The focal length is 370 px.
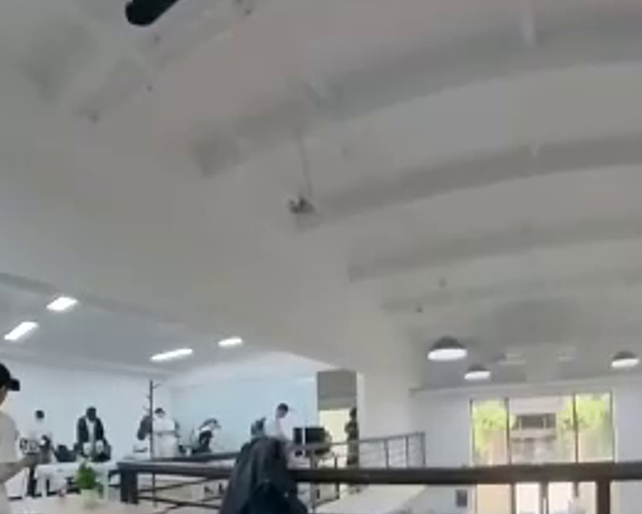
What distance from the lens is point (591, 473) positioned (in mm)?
955

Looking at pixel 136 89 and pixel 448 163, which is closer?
pixel 136 89

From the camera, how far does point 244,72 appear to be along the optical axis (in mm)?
2603

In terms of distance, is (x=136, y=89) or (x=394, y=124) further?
(x=394, y=124)

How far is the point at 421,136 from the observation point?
3.155m

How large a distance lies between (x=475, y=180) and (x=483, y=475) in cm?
288.8

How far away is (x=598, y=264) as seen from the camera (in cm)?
420.7

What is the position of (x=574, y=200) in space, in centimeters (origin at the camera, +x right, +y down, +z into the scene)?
(256.7, -76.0, 351.7)

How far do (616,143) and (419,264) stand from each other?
2557 millimetres

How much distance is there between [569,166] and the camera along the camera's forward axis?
3.121m

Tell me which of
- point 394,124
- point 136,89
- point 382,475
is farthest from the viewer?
point 394,124

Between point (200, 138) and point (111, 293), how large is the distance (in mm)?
1348

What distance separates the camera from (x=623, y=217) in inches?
139.25

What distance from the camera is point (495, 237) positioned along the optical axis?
166.53 inches

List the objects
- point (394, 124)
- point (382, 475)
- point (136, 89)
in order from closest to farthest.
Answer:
1. point (382, 475)
2. point (136, 89)
3. point (394, 124)

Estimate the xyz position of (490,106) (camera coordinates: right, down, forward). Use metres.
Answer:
(1.245, -1.234, 2.824)

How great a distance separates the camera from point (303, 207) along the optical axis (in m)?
2.921

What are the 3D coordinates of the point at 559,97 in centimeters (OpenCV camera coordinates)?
(172.8, -135.7, 262.4)

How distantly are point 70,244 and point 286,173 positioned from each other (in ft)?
5.970

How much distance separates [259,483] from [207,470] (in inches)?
28.20

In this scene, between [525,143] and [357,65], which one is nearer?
[357,65]

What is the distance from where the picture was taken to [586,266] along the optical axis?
427.5 cm

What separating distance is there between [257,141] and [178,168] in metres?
0.712
